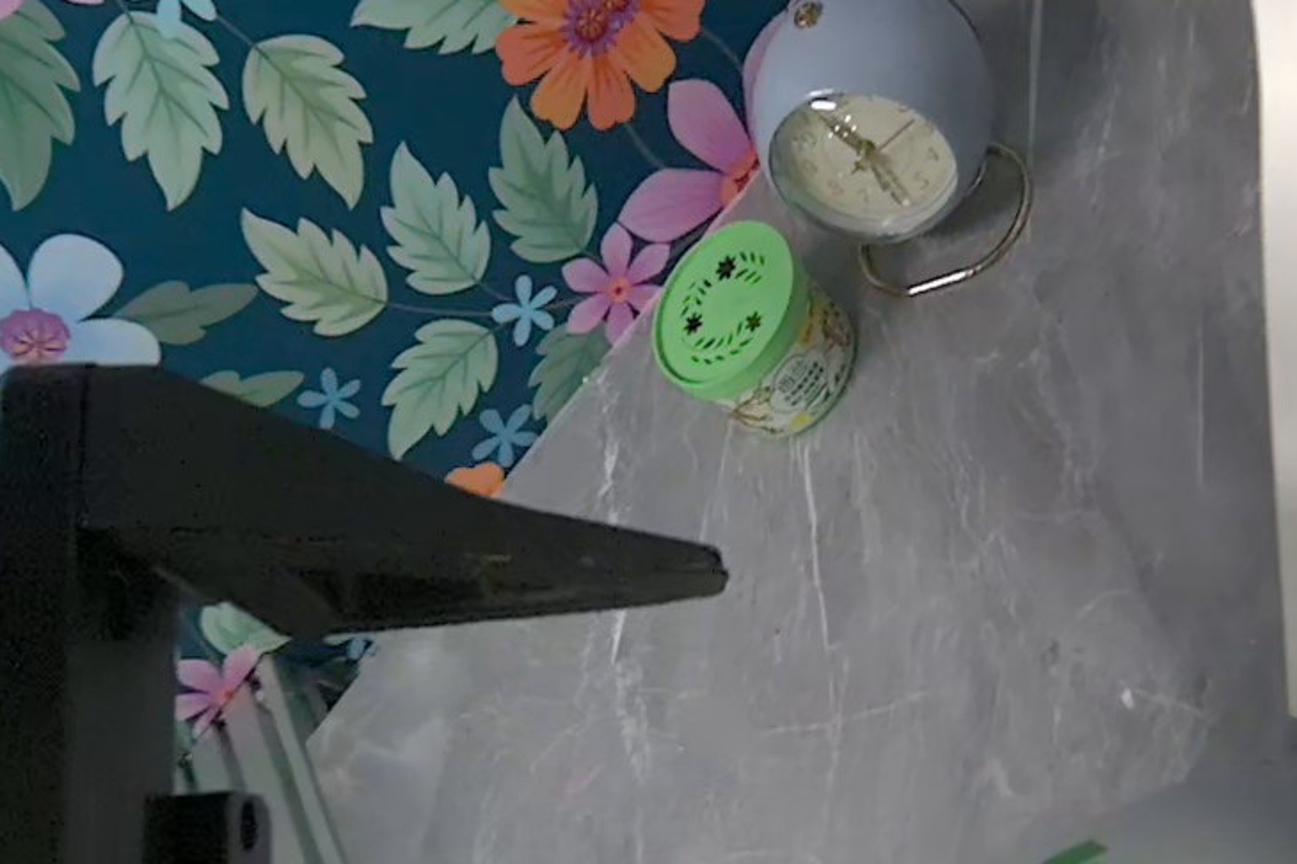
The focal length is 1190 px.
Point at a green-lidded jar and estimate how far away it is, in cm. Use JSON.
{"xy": [752, 340], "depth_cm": 45.4}
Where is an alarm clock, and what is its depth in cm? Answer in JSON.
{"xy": [871, 104], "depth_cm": 41.2}
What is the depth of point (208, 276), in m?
0.523
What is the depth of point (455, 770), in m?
0.546
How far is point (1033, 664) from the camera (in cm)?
40.6
